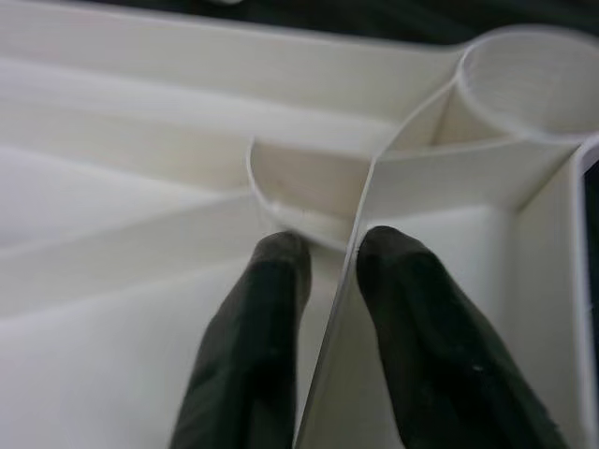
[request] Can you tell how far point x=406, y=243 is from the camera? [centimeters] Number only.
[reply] 8.0
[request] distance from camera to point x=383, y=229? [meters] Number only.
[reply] 0.092
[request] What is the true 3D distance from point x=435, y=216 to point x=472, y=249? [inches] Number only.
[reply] 0.6
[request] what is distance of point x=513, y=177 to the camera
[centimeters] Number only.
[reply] 11.5
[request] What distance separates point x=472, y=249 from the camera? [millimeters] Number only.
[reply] 120
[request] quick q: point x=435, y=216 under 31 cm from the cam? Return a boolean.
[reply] true
